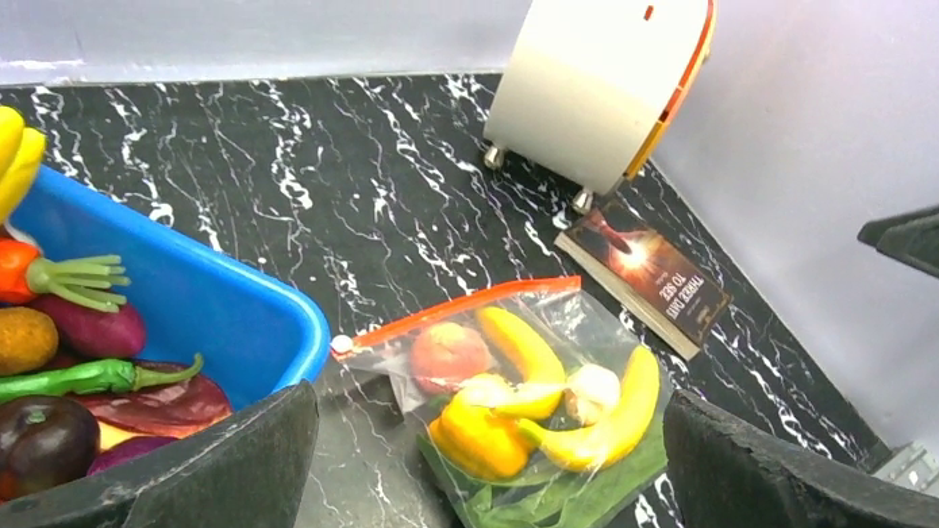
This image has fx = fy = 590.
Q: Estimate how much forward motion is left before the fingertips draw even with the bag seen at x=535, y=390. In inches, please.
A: 7.0 in
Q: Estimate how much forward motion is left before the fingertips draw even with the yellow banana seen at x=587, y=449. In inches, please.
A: 5.3 in
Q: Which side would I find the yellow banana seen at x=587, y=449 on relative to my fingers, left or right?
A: right
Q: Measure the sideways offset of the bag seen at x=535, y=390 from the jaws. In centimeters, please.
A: right: 3.3 cm
